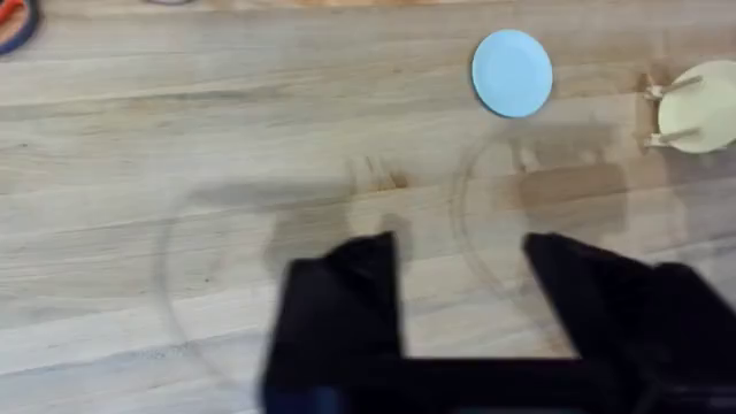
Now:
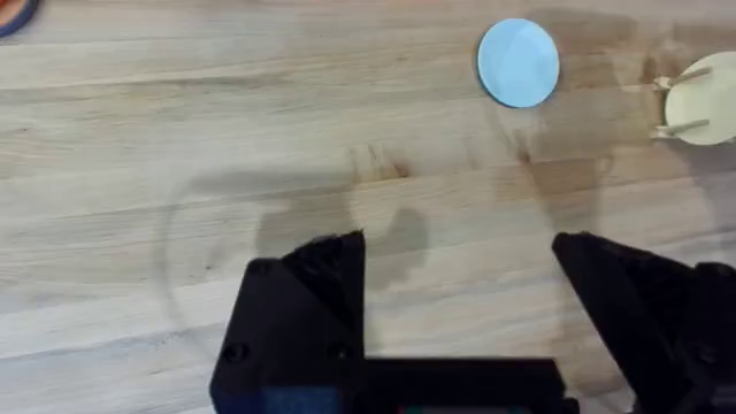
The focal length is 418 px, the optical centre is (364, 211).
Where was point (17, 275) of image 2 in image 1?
[17, 290]
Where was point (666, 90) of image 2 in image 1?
[658, 98]
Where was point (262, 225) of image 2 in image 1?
[261, 237]
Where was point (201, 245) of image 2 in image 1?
[201, 258]
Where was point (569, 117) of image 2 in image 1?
[564, 126]
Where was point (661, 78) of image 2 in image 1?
[653, 87]
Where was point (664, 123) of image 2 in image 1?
[657, 131]
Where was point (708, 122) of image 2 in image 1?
[701, 130]
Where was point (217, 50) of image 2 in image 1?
[216, 64]
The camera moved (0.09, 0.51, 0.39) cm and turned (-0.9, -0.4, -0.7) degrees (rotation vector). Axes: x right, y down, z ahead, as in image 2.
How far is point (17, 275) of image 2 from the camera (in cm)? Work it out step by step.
Same point in image 1: (17, 290)
Lens distortion: small
Without the rotation = (17, 290) rotated by (0.9, 0.4, 0.7) degrees = (22, 279)
Parallax in x = 22 − 17 = 5 px, too small to triangulate
Estimated depth ≈ 43.5 cm
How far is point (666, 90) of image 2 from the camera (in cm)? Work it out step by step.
Same point in image 1: (658, 98)
Lens distortion: small
Without the rotation = (658, 98) rotated by (0.9, 0.4, 0.7) degrees = (665, 94)
Parallax in y = 94 − 90 = 4 px, too small to triangulate
Estimated depth ≈ 58.9 cm
